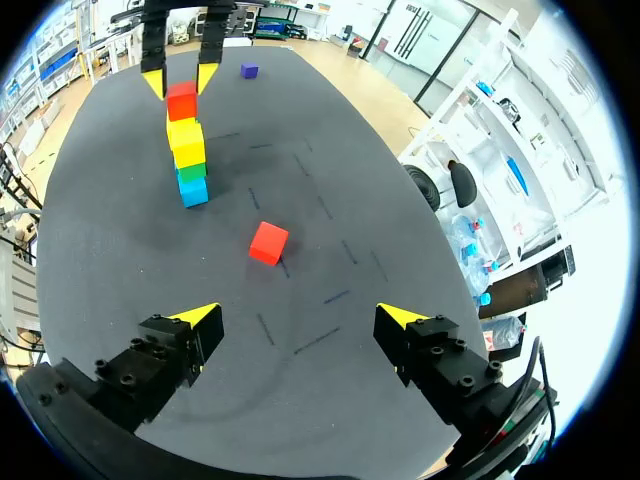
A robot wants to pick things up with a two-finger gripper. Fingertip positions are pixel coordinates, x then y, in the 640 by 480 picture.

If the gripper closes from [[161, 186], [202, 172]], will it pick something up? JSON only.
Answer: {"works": false, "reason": "slips"}

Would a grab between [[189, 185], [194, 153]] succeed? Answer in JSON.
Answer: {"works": false, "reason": "finger_hits_object"}

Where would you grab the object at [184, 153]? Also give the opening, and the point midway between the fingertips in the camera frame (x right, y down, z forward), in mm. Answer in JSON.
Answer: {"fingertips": [[142, 124], [218, 103]], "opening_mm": 82, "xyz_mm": [-126, -119, 157]}

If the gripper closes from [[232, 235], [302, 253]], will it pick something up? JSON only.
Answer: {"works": true}

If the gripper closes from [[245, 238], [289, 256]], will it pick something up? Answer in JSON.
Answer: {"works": true}

